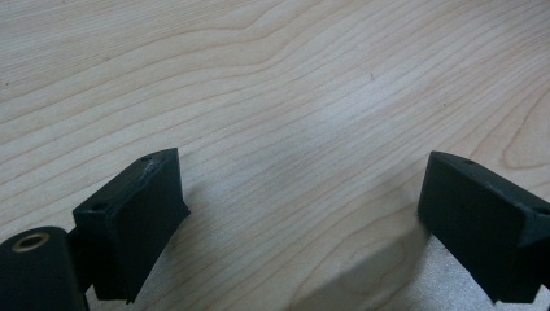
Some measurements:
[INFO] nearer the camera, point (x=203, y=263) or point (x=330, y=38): point (x=203, y=263)
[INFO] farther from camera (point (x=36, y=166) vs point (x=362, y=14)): point (x=362, y=14)
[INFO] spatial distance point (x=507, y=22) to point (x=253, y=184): 155 millimeters
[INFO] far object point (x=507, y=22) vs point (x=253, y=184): point (x=507, y=22)
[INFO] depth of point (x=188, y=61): 131 millimeters
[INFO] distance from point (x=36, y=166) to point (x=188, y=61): 74 millimeters
